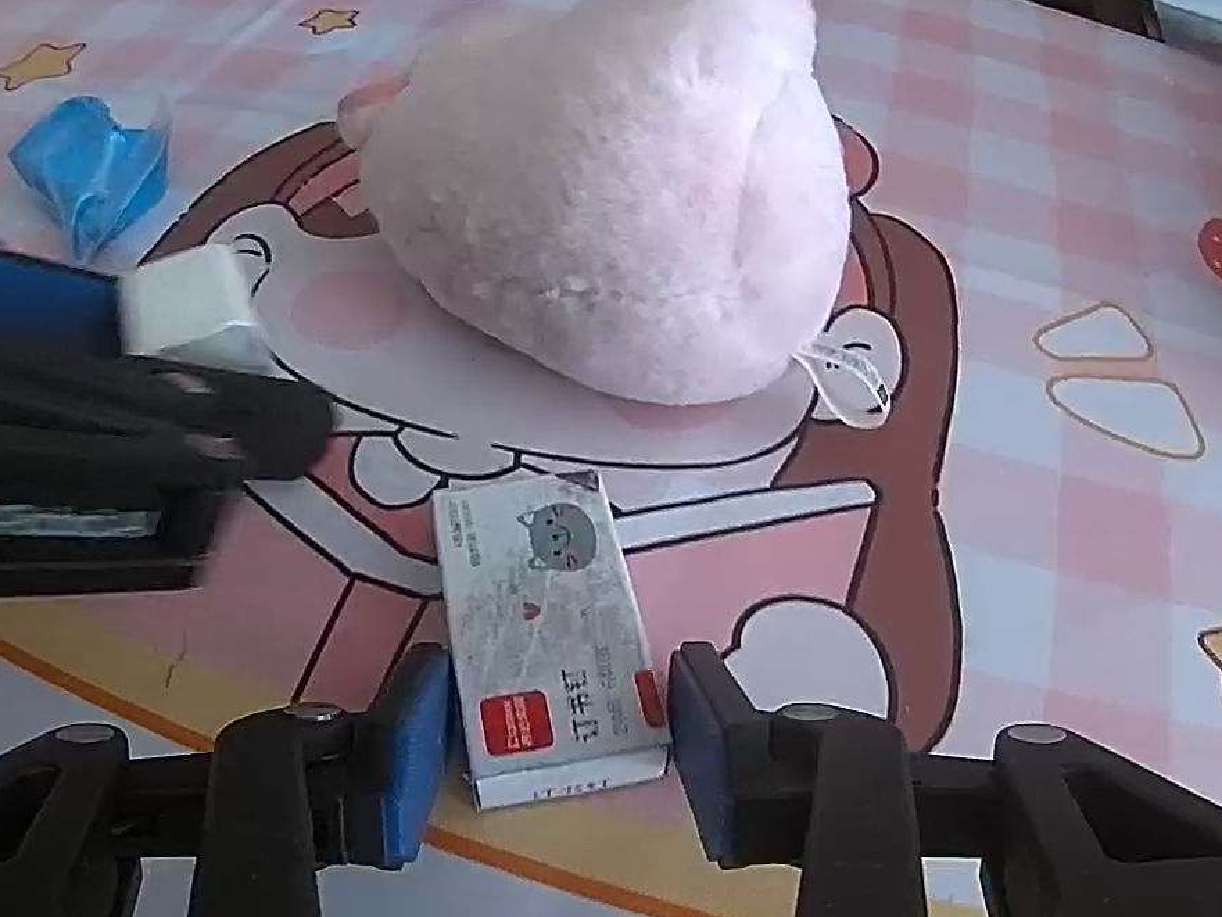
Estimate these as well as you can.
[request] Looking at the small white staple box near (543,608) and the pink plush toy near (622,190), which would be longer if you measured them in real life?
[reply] The pink plush toy
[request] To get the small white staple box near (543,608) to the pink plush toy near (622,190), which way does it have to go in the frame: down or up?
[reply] Up
